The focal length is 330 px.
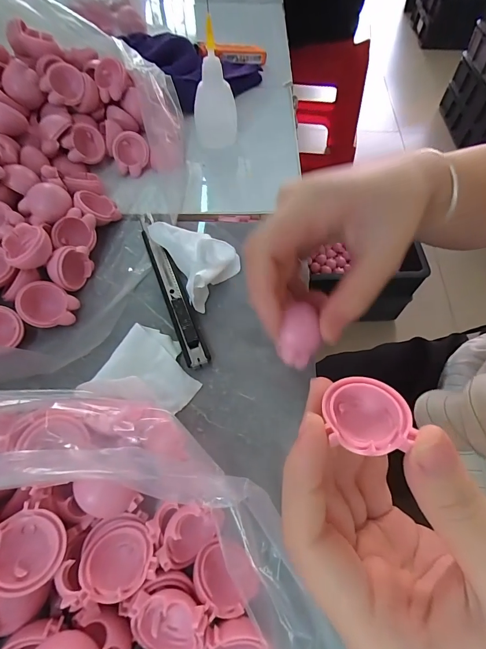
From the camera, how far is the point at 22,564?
13.9 centimetres

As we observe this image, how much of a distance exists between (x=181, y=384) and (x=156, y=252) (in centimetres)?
10.2

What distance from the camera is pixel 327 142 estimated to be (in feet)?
5.077

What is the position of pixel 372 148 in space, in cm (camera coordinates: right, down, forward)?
(62.4, -85.0, 161.3)

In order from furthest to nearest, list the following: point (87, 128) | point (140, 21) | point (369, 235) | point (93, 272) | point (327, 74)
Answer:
point (327, 74)
point (140, 21)
point (87, 128)
point (93, 272)
point (369, 235)

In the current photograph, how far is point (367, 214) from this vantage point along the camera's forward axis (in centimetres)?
16.3

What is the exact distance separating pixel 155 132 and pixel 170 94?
49 mm

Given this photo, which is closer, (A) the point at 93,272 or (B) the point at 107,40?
(A) the point at 93,272

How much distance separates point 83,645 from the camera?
0.412 feet

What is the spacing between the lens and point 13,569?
0.444 feet

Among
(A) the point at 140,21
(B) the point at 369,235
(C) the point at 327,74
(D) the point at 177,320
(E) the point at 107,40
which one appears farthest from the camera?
(C) the point at 327,74

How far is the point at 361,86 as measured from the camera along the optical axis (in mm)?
1136

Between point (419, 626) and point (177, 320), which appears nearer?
point (419, 626)

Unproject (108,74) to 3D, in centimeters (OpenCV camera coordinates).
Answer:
(-11.6, -21.5, 28.8)

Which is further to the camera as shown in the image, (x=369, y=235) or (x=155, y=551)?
(x=369, y=235)

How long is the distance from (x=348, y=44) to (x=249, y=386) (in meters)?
1.152

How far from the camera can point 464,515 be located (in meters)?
0.105

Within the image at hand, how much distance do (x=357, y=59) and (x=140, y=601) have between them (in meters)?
1.337

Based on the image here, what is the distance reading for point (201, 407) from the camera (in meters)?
0.198

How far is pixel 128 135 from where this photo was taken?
0.280 meters

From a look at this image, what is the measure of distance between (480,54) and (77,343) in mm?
2090

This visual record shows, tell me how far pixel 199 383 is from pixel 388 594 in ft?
0.431

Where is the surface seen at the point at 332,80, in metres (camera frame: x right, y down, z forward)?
(0.285, -0.773, 1.060)
